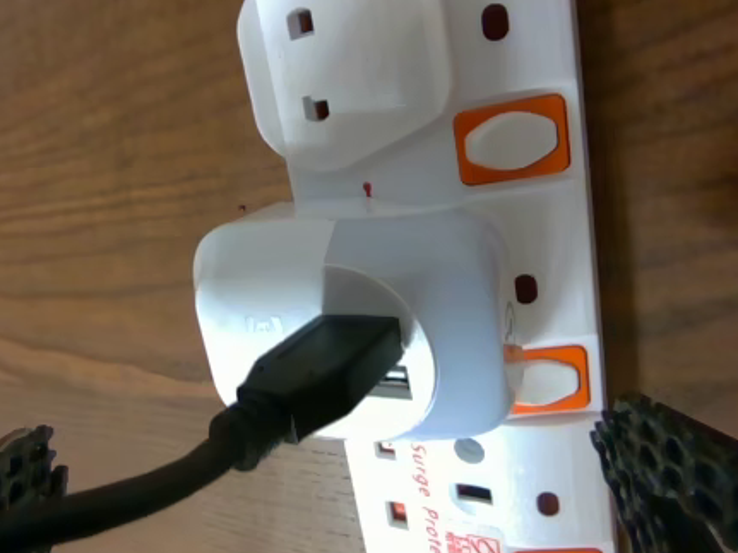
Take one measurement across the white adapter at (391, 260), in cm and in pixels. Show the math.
True size: about 8.3 cm
Edge pixels: (196, 274), (590, 246)
Apparent size = sqrt((590 - 196)^2 + (274 - 246)^2) = 395 px
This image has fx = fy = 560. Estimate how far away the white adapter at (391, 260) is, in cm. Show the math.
Depth = focal length * true size / apparent size = 560 * 8.3 / 395 = 11.8 cm
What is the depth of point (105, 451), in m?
0.262
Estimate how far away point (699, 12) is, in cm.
11.0
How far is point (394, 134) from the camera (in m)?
0.118
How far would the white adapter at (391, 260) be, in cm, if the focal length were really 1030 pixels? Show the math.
Depth = focal length * true size / apparent size = 1030 * 8.3 / 395 = 21.6 cm
